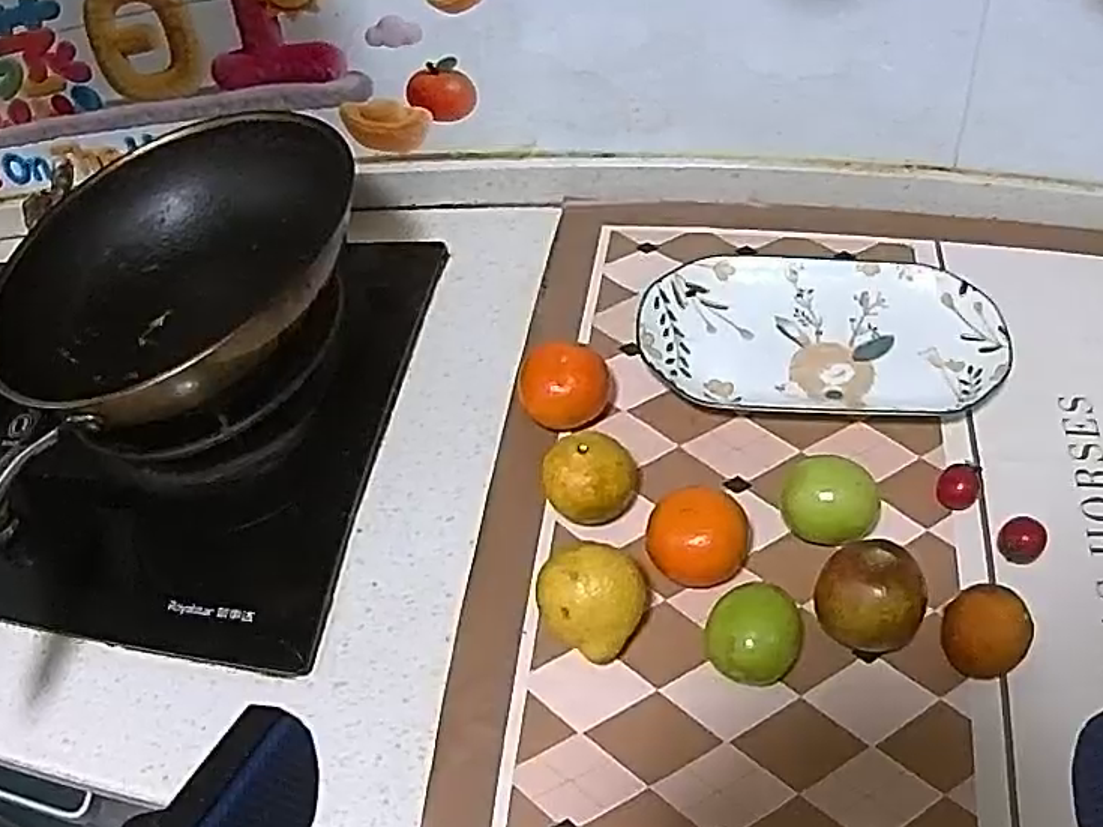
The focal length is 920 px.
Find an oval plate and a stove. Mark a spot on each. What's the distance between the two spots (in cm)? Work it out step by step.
Oval plate: pixel (740, 333), depth ≈ 67.9 cm
Stove: pixel (198, 536), depth ≈ 56.8 cm
Offset in the image plane ≈ 40.3 cm
Depth offset = 67.9 − 56.8 = 11.1 cm
Total distance = √(offset in the image plane² + depth offset²) = √(40.3² + 11.1²) = 41.8 cm
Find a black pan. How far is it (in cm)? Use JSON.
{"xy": [164, 279], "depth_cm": 64.3}
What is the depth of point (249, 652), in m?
0.517
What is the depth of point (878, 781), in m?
0.476
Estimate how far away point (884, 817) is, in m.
0.463
